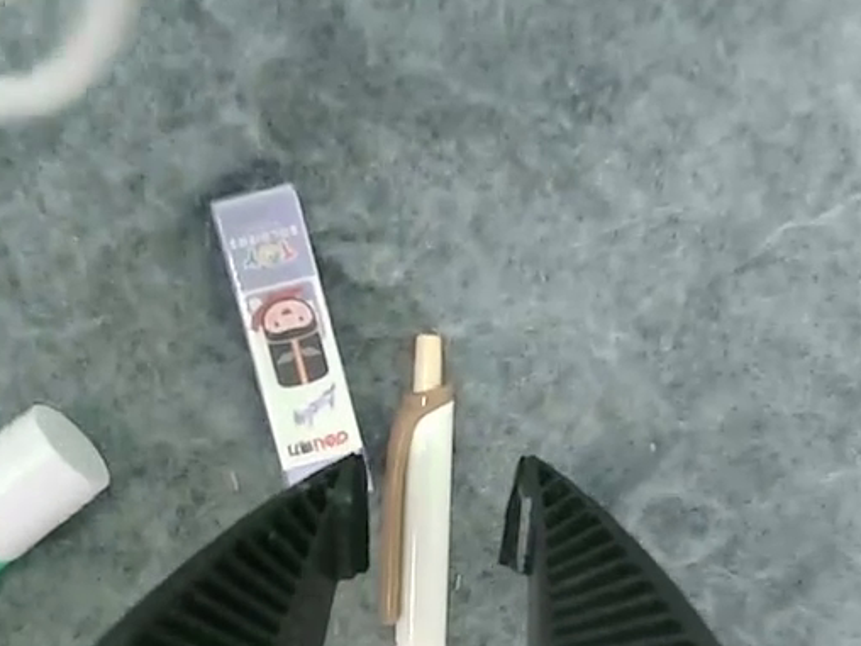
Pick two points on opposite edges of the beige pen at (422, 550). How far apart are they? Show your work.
True size ≈ 1.4 cm
Edge pixels: (381, 549), (447, 551)
Size in the image = sqrt((447 - 381)^2 + (551 - 549)^2) = 66 px
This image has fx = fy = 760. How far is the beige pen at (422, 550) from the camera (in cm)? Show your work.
Distance = focal length * true size / size in the image = 760 * 1.4 / 66 = 16.1 cm
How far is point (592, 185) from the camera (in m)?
0.164
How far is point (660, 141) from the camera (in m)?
0.166
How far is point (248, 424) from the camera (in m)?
0.156
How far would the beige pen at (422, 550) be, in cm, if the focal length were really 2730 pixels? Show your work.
Distance = focal length * true size / size in the image = 2730 * 1.4 / 66 = 57.9 cm
